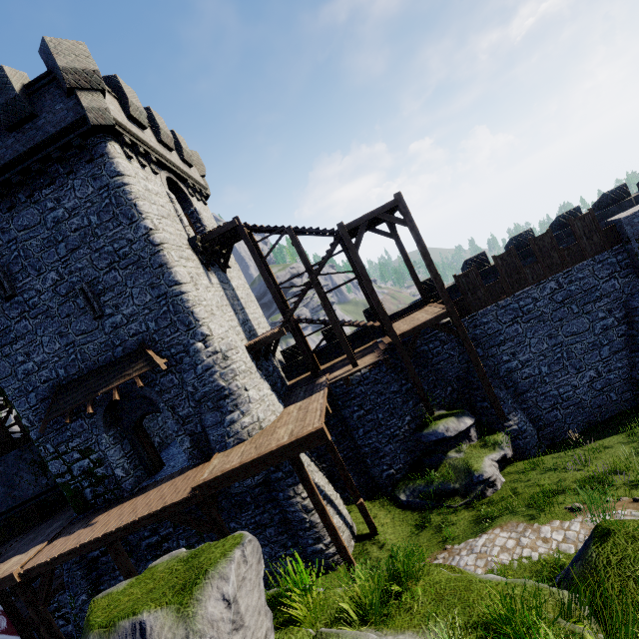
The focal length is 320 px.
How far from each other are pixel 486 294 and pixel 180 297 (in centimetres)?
1449

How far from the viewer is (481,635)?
162 inches

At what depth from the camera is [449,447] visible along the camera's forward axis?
15.1 meters

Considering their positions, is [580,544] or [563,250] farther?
[563,250]

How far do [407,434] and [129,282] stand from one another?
14.4 metres

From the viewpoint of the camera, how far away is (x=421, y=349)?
1662 cm

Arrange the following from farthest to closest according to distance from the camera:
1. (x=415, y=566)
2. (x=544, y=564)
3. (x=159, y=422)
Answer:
(x=159, y=422)
(x=544, y=564)
(x=415, y=566)

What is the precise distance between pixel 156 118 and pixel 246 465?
58.6 feet

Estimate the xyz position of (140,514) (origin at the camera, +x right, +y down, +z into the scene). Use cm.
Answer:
(-646, 704, 1152)

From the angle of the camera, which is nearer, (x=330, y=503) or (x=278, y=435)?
(x=278, y=435)

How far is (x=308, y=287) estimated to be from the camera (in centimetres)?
1588

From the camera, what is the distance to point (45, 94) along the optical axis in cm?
1238

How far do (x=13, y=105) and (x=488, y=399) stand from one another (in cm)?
2366

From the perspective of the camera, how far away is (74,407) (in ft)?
43.9

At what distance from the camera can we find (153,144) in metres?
16.2

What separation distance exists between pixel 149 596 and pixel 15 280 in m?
15.5

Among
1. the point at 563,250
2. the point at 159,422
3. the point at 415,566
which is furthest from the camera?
the point at 159,422

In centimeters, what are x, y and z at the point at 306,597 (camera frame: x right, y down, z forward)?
(-23, 469, 539)

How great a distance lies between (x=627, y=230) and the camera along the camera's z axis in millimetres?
15023

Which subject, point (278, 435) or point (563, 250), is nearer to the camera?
point (278, 435)

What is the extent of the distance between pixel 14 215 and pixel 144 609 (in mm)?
16509

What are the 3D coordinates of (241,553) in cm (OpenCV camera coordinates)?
(-98, 292, 398)

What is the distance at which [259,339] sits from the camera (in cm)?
1486
